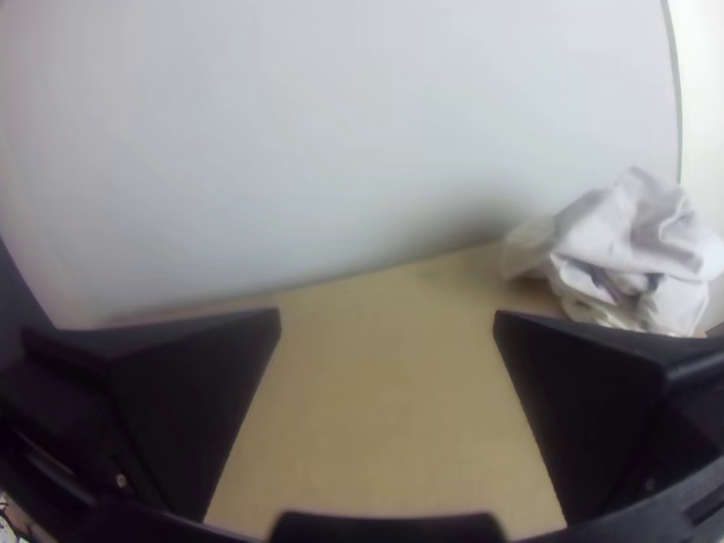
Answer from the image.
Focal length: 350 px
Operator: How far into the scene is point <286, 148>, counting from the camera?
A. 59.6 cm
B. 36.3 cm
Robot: A.
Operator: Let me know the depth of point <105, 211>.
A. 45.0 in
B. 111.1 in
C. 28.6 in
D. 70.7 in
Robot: C.
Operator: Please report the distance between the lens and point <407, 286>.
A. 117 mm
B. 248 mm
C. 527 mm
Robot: C.
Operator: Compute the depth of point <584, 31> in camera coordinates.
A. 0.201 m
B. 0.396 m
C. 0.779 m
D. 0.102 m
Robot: B.
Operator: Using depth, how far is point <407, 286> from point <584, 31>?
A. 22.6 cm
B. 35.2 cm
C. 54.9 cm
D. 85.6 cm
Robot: C.
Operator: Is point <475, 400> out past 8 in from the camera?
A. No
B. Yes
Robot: B.
